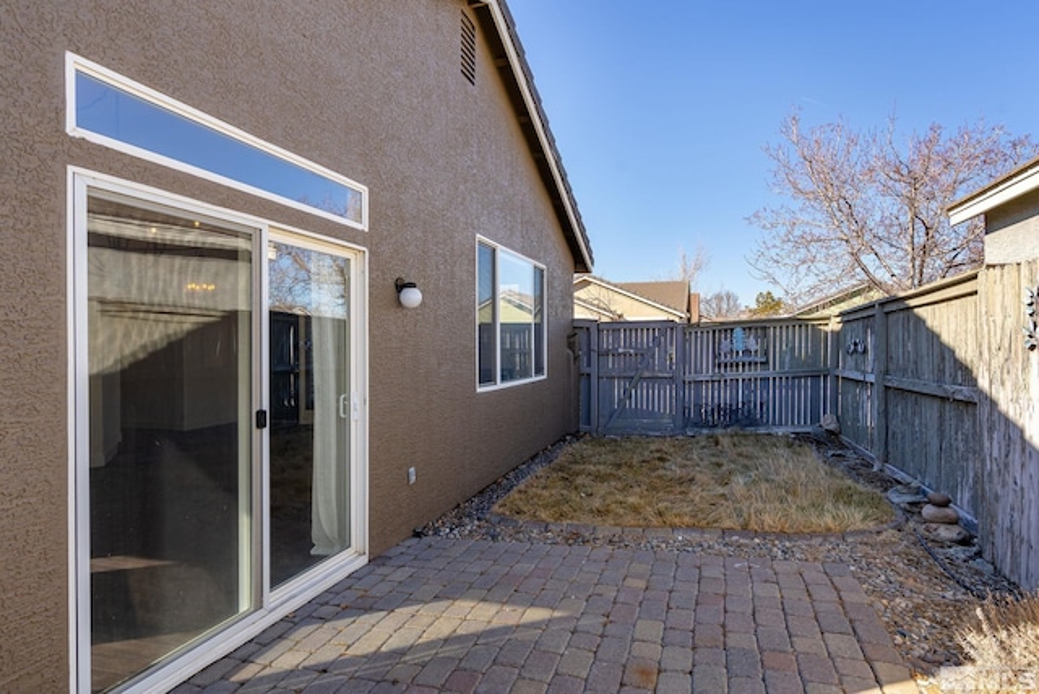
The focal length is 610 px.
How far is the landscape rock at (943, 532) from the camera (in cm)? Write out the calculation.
Edges: (922, 533), (970, 534)
Real span ≈ 35.3 cm
Apparent span = √((970 - 922)² + (534 - 533)²) = 48 px
Distance from the camera = focal length × real span / apparent span = 610 × 35.3 / 48 = 448.6 cm
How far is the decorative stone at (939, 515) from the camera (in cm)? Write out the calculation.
Edges: (920, 513), (959, 517)
Real span ≈ 30.1 cm
Apparent span = √((959 - 920)² + (517 - 513)²) = 39 px
Distance from the camera = focal length × real span / apparent span = 610 × 30.1 / 39 = 470.8 cm
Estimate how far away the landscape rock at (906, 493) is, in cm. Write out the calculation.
Edges: (886, 496), (925, 494)
Real span ≈ 34.6 cm
Apparent span = √((925 - 886)² + (496 - 494)²) = 39 px
Distance from the camera = focal length × real span / apparent span = 610 × 34.6 / 39 = 541.2 cm
